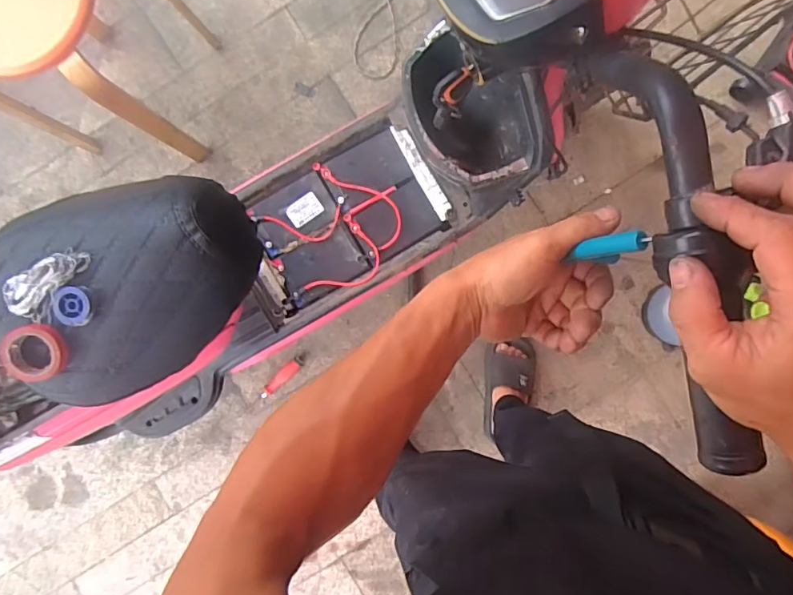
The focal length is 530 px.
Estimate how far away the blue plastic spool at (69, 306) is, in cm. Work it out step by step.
Opposite edges: (51, 307), (91, 307)
Real size ≈ 4.2 cm
Size in pixels = 91 − 51 = 40 px
Depth = focal length × real size ÷ size in pixels = 530 × 4.2 ÷ 40 = 55.6 cm
